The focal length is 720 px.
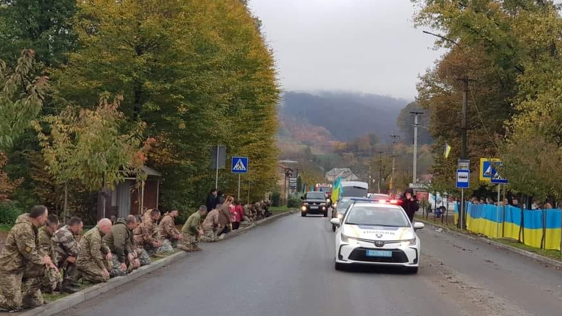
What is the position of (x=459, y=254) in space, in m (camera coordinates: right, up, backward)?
(5.43, -2.93, -21.71)

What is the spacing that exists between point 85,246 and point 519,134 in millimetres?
19059

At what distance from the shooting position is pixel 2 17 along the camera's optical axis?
110 feet

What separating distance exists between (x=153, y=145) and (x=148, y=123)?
1.49m

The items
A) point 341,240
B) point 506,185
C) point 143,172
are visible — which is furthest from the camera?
point 506,185

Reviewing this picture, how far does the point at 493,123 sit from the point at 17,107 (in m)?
36.0

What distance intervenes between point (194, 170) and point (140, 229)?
16452 mm

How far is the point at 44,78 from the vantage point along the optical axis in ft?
46.3

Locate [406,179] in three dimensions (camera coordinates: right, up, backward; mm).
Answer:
(13350, -2327, -76494)

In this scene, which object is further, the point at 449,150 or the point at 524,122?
the point at 449,150

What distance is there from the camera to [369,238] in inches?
599

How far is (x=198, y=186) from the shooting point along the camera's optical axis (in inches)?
1504

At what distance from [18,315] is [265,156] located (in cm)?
3861

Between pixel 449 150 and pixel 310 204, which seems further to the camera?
pixel 310 204

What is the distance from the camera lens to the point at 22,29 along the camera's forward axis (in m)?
33.3

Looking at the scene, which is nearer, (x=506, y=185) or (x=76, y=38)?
(x=506, y=185)

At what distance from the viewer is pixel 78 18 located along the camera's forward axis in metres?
31.8

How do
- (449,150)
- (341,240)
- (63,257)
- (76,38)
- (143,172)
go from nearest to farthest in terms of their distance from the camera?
(63,257), (341,240), (143,172), (76,38), (449,150)

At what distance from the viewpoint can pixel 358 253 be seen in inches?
596

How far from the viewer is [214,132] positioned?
106 feet

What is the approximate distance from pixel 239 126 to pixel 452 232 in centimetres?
1329

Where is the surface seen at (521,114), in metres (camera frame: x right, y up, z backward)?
(10.41, 1.90, -30.98)

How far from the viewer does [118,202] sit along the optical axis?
31243 millimetres
